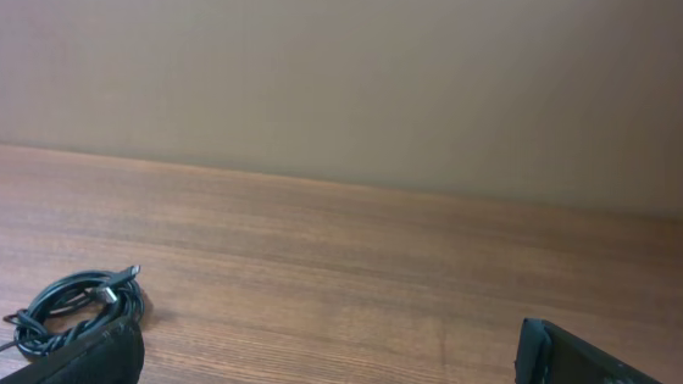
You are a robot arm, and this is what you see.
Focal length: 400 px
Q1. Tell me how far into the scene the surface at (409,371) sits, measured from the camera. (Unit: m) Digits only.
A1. 0.315

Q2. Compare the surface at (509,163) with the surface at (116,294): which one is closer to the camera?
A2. surface at (116,294)

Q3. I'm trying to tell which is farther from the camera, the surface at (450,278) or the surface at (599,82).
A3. surface at (599,82)

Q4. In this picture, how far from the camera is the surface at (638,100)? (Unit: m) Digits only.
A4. 0.556

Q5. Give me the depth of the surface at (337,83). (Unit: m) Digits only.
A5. 0.590

